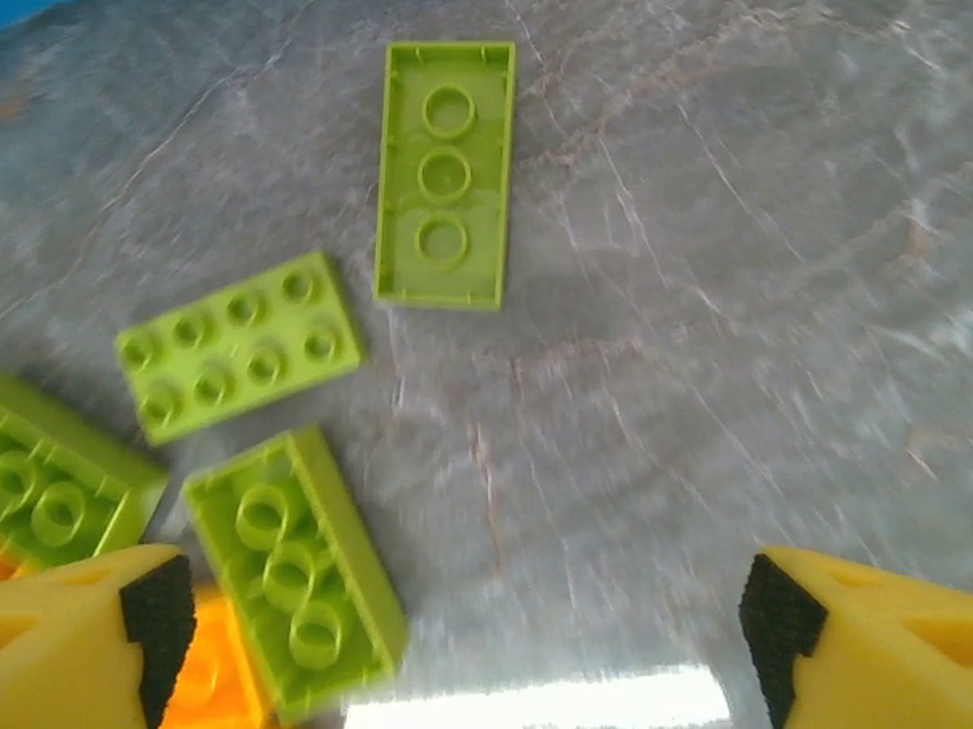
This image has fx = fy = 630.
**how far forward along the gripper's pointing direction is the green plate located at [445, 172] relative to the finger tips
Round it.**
9 cm

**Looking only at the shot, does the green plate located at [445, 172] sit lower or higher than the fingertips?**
higher

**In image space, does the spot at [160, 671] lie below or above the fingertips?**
below

